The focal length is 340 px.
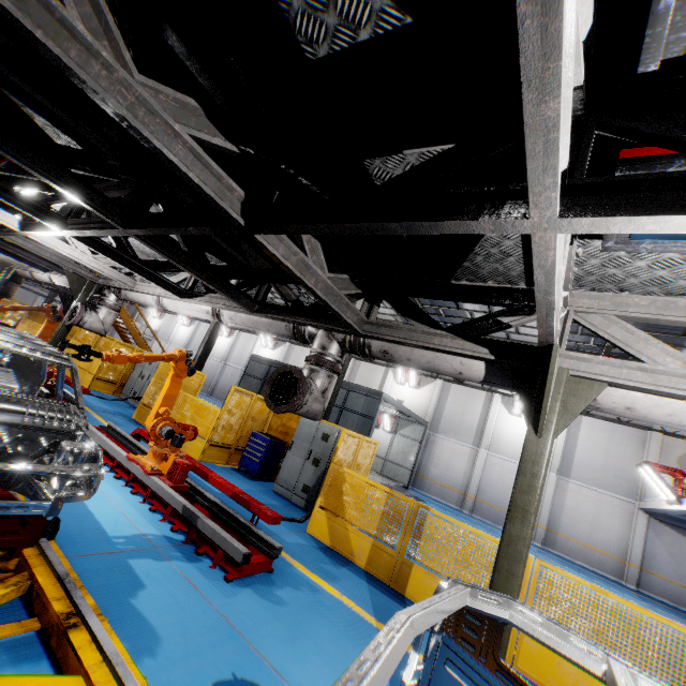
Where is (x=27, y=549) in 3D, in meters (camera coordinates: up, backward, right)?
(-1.93, -3.20, -2.95)

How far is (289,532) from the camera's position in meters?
6.84

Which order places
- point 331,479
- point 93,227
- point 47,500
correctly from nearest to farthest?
point 47,500, point 93,227, point 331,479

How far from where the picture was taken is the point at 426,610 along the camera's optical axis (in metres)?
1.27

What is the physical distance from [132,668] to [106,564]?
69.1 inches

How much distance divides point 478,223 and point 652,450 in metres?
24.2

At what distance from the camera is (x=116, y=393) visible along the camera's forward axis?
14953 mm

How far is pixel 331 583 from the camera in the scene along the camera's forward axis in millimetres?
5359

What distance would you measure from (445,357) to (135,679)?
3554 mm

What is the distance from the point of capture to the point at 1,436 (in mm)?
3537

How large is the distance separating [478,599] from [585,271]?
2.61 meters

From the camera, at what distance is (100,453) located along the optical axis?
3807 millimetres

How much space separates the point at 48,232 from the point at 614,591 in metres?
22.0

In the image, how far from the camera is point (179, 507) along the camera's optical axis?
5.19 metres

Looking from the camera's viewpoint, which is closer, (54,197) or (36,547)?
(36,547)

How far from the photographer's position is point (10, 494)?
3773mm

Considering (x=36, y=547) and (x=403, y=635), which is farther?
(x=36, y=547)

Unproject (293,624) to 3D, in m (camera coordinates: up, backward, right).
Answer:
(-3.27, -3.99, -0.58)

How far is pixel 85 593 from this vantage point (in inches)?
116

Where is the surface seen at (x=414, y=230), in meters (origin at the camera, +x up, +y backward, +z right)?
(0.60, -1.84, 0.38)

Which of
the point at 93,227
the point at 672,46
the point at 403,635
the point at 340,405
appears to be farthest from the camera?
the point at 340,405

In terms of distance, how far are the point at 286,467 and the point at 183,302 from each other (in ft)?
17.5

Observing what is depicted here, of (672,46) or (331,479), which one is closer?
(672,46)
